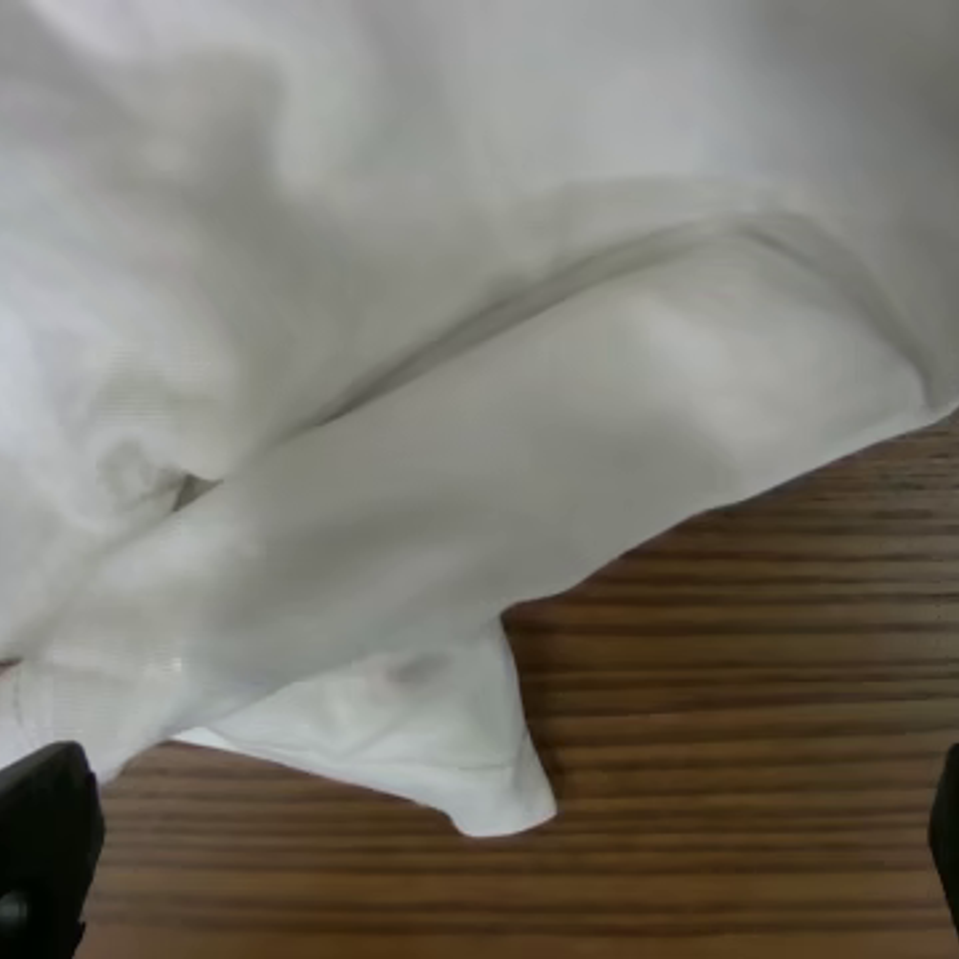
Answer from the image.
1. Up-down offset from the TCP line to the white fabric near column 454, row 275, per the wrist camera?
Up: 0.044 m
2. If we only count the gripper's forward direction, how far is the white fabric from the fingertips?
0.056 m
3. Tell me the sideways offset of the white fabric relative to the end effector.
Left: 0.009 m
